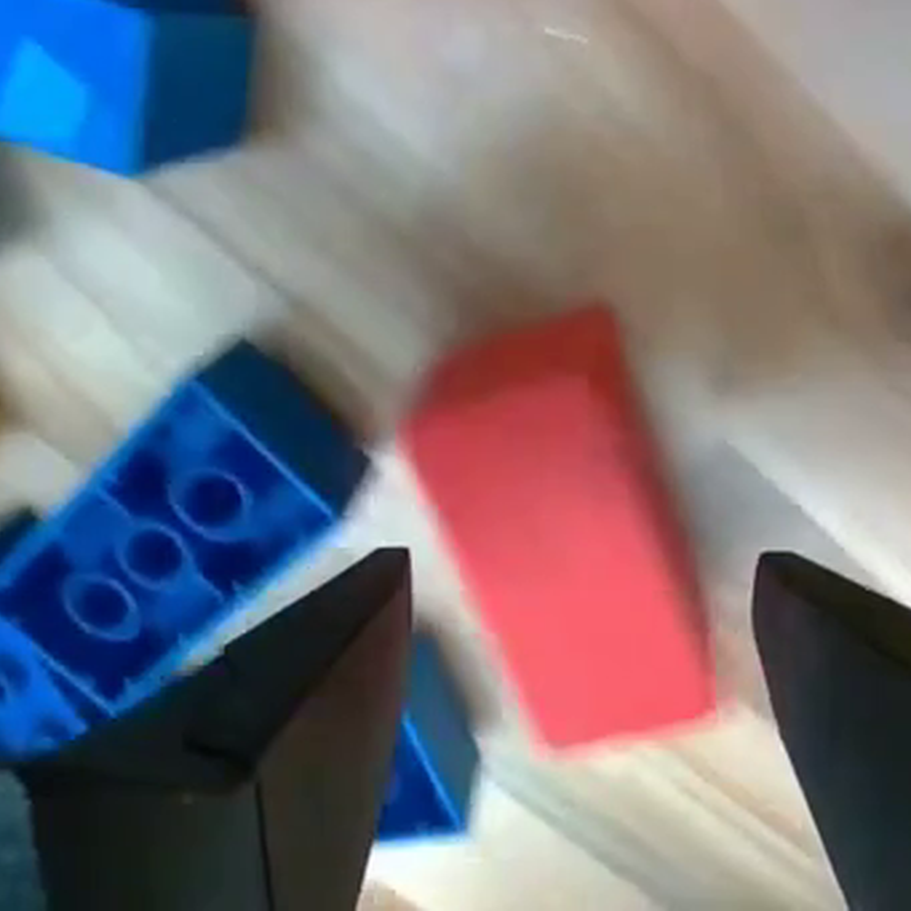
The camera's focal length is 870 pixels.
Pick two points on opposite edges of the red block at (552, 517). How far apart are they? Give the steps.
True span ≈ 6.5 cm
Endpoints: (495, 335), (621, 738)
Span in pixels = √((621 - 495)² + (738 - 335)²) = 422 px
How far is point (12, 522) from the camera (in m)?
0.164
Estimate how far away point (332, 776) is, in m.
0.065
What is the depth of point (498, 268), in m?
0.134
